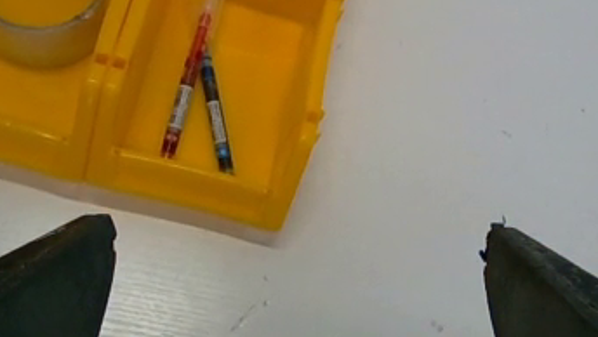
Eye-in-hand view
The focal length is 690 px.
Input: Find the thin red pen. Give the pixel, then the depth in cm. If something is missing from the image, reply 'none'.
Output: (188, 82), 44.7cm
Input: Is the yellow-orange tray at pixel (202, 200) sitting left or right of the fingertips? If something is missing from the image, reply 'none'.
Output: left
